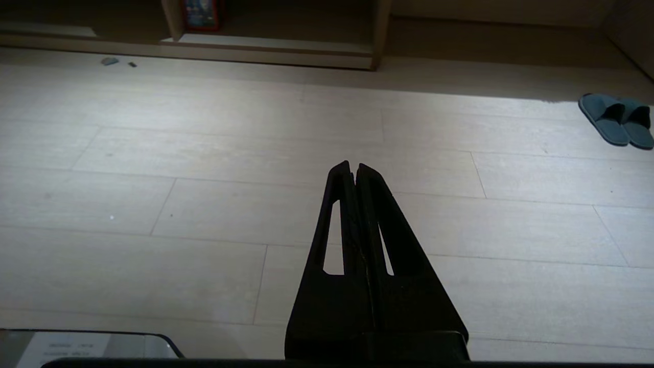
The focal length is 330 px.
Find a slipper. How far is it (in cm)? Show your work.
Position in the image: (603, 109)
Edge pixels: (591, 93), (629, 141)
Size in the image = sqrt((629 - 591)**2 + (141 - 93)**2) = 61 px
Real size ~ 22.3 cm
Distance from the camera = focal length * real size / size in the image = 330 * 22.3 / 61 = 120.6 cm
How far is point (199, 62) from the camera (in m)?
1.354
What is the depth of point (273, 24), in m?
1.431
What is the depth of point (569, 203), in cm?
95.9
